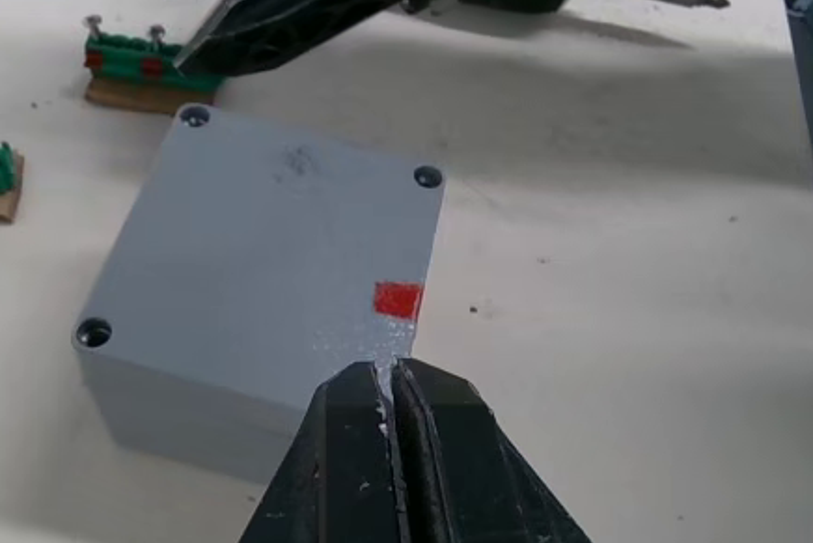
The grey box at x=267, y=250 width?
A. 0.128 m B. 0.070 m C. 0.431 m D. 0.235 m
B.
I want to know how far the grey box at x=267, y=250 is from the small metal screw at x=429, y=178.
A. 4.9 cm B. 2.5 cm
A.
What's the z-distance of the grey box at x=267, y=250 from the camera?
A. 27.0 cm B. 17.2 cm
B.
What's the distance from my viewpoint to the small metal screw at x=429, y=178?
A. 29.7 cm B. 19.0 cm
B.
